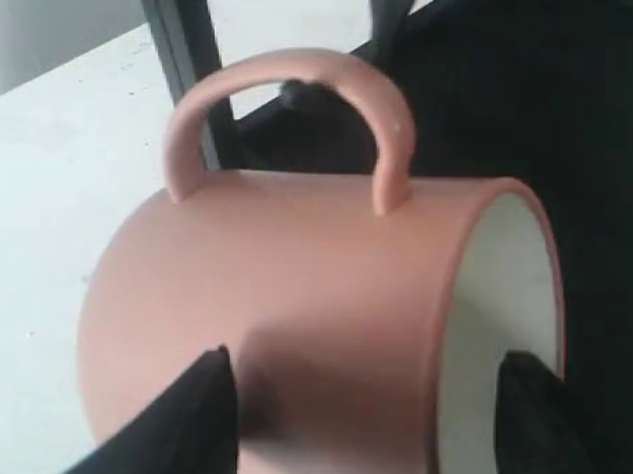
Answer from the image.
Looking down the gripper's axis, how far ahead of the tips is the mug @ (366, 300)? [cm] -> Around 0.7 cm.
